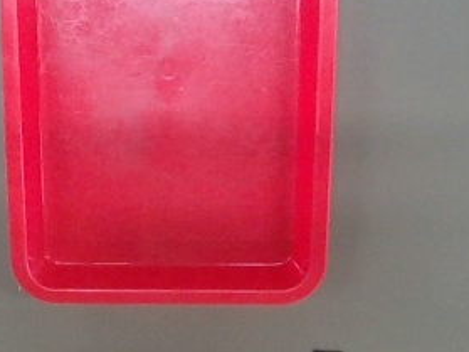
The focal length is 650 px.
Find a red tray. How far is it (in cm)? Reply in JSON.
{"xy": [170, 19], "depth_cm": 53.8}
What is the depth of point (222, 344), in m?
0.588
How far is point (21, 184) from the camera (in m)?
0.535
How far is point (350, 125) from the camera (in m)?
0.551
